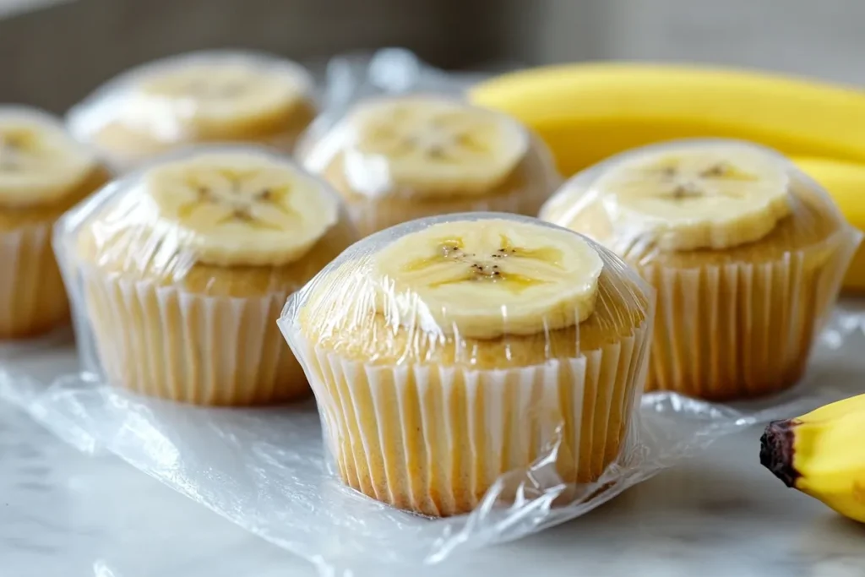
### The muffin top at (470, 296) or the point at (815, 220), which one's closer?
the muffin top at (470, 296)

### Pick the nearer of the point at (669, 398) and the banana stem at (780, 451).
the banana stem at (780, 451)

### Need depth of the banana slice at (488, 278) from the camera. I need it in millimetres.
359 millimetres

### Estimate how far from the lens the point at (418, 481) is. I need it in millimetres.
366 millimetres

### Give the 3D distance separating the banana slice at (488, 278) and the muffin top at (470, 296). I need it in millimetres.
8 millimetres

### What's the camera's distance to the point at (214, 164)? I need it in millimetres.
444 millimetres

